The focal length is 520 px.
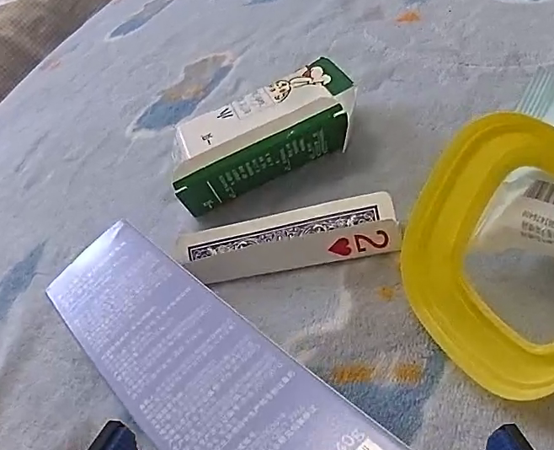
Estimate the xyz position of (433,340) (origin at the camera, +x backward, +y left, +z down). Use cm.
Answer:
(-15.4, -4.9, 3.6)

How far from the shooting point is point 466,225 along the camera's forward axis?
154 millimetres

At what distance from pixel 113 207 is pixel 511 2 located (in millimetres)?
266

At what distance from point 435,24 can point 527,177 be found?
0.576ft

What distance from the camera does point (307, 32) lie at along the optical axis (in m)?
0.323

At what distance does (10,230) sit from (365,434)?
0.261m

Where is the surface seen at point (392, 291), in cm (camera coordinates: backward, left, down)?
(-17.2, -3.9, 2.2)

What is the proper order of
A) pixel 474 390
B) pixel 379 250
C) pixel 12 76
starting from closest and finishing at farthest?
1. pixel 474 390
2. pixel 379 250
3. pixel 12 76

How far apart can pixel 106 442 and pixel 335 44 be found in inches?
10.42

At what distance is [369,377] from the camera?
6.05 inches

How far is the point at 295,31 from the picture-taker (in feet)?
1.076

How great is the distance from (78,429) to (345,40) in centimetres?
25.4

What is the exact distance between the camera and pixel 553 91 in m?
0.163

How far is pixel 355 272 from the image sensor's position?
18.2 cm

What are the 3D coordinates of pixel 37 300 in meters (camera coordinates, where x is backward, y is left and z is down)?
(-0.233, 0.118, 0.034)

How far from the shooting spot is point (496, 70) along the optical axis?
9.34 inches

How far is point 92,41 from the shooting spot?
0.474 m

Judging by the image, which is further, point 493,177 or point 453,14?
point 453,14

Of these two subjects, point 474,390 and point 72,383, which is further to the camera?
point 72,383

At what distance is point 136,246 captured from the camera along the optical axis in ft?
0.596

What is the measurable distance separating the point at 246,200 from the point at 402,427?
12.3 centimetres

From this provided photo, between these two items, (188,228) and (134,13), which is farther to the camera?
(134,13)

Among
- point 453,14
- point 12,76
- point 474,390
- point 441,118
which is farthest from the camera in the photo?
point 12,76
